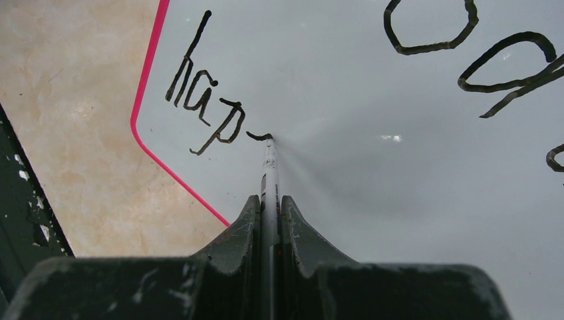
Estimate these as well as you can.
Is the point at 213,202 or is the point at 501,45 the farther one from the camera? The point at 213,202
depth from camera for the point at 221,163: 229 mm
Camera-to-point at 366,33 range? 135 mm
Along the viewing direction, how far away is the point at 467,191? 155 mm
